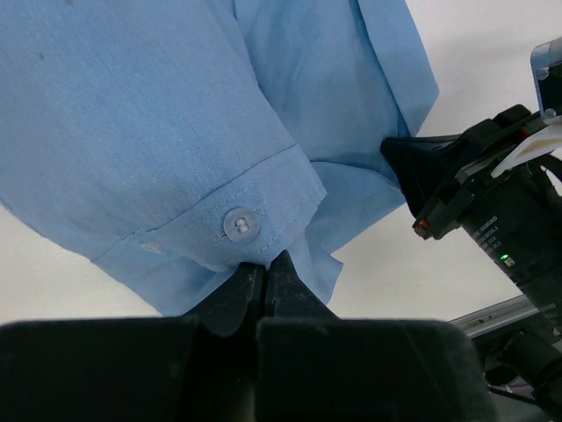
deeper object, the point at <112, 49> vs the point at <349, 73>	The point at <349, 73>
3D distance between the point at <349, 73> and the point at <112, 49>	21.0 cm
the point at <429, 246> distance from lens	39.3 cm
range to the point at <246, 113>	11.4 cm
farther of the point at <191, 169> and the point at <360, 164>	The point at <360, 164>
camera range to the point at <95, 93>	10.8 cm
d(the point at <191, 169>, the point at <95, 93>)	3.9 cm
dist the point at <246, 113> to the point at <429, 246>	33.9 cm
